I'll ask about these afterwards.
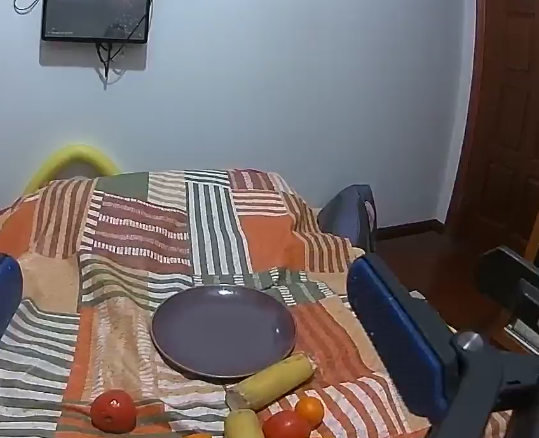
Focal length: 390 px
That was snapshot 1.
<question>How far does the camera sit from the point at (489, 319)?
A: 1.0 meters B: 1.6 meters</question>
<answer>B</answer>
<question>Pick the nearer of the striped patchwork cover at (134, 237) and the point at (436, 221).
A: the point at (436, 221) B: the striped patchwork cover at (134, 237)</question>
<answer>B</answer>
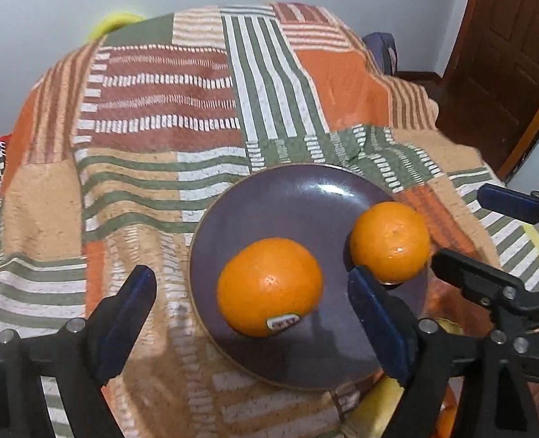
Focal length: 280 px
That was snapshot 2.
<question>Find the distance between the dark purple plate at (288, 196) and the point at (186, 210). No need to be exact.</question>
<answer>0.1 meters.</answer>
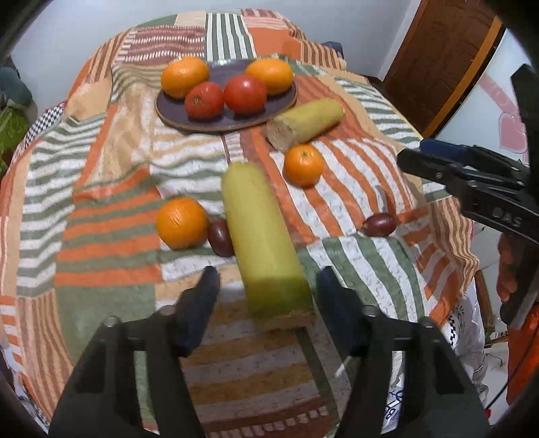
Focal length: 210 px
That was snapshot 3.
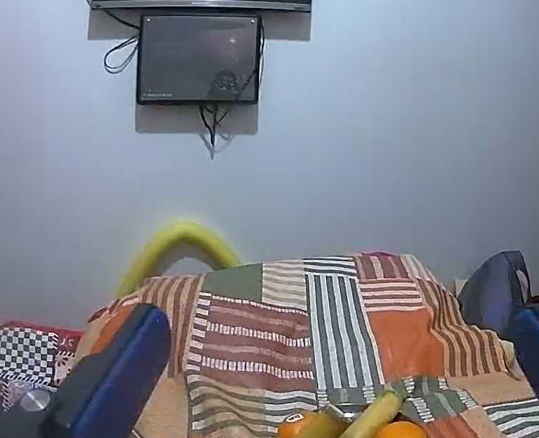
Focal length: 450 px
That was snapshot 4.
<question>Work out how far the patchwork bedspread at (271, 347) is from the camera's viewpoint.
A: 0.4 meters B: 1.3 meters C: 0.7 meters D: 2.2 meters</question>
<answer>C</answer>
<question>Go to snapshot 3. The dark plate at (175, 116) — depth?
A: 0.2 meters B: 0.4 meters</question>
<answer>A</answer>
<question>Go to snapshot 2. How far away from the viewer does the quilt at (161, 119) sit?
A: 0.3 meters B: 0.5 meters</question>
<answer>A</answer>
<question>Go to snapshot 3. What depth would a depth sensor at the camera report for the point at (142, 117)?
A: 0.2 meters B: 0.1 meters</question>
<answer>A</answer>
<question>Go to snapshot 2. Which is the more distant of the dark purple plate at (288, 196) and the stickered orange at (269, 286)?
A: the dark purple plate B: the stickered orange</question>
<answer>A</answer>
